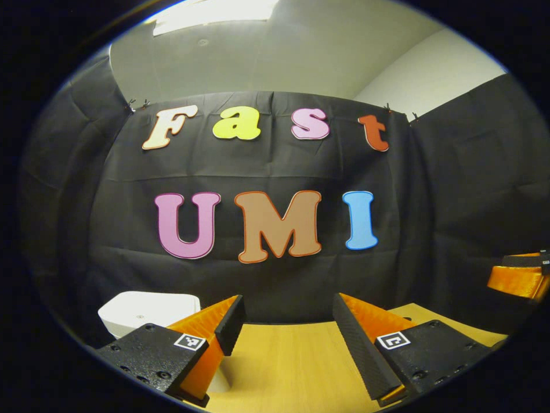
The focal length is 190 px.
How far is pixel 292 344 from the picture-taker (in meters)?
0.45

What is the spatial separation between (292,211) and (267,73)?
6.222 ft

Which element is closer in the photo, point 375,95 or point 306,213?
point 306,213

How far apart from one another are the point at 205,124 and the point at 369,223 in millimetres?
896

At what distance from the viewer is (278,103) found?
0.80 m

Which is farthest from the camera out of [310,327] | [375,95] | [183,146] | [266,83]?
[266,83]

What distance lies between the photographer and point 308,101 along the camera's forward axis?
2.626 ft

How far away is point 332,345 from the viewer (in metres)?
0.40

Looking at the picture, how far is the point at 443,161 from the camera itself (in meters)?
0.57

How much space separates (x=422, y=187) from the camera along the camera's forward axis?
0.66 metres

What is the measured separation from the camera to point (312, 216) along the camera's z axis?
677mm

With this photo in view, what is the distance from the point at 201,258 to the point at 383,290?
77.2 centimetres

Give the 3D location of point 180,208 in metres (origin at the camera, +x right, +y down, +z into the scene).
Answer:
(-0.383, 0.009, 0.675)

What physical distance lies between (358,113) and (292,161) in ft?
1.64

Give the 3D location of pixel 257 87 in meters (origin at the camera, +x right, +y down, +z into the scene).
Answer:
(-0.241, -1.605, 1.748)

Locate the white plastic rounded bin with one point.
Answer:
(148, 312)

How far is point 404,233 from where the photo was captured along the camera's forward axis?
64.6cm

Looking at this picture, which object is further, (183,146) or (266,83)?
(266,83)

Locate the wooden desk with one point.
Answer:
[290, 364]
